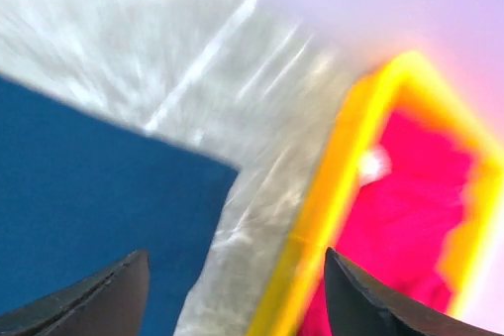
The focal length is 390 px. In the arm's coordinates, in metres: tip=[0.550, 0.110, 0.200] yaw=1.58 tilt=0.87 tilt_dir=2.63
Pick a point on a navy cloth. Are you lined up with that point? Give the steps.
Navy cloth: pixel (44, 192)
Going straight down, the gripper lands at: (128, 205)
Error right in the picture ≈ -0.058 m
Error up in the picture ≈ 0.014 m
Picture right, in the arm's axes = (cos(yaw), sin(yaw)) = (cos(1.58), sin(1.58)) = (-0.009, 1.000)
Picture up, in the arm's axes = (-sin(yaw), cos(yaw)) = (-1.000, -0.009)
Move = error right × picture right + error up × picture up = -0.058 × (-0.009, 1.000) + 0.014 × (-1.000, -0.009) = (-0.013, -0.058) m
Goal = tip + move = (0.550, 0.110) + (-0.013, -0.058) = (0.537, 0.052) m
Distance to move = √((-0.013)² + (-0.058)²) = 0.059 m
Lined up (within 0.02 m)? 0.059 ≥ 0.02, so no
